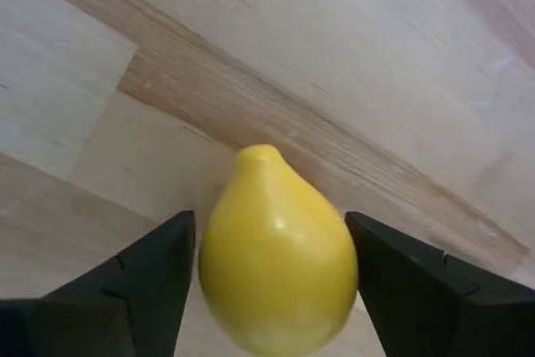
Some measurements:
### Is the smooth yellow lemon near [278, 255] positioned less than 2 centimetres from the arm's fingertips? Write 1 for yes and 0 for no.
0

